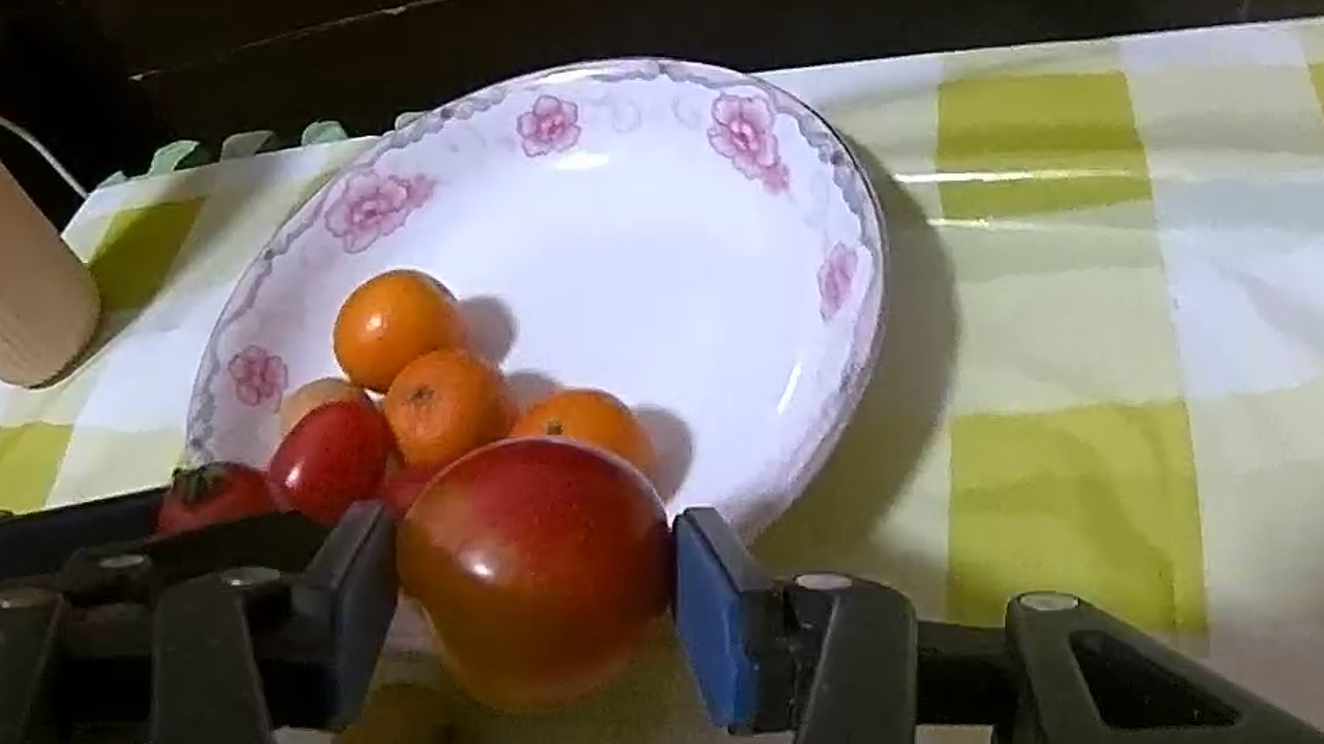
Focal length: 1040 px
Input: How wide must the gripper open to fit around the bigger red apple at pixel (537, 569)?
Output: About 3.5 cm.
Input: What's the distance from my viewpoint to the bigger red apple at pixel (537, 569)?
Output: About 12.8 cm.
